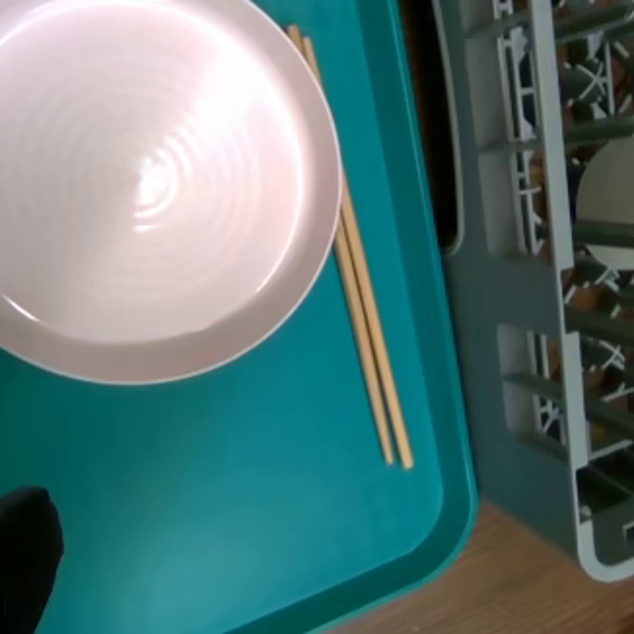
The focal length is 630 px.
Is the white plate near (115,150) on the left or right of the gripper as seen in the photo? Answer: left
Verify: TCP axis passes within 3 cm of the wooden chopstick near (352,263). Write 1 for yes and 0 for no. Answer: 0
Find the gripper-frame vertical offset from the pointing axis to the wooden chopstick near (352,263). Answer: down 6 cm
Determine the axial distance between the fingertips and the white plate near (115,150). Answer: approx. 22 cm
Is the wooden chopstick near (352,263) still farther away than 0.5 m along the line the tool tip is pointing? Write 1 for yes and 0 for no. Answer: 0
